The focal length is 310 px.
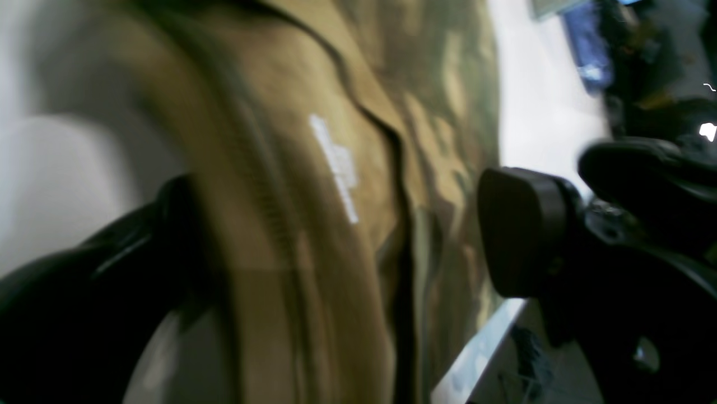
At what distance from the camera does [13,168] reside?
74 mm
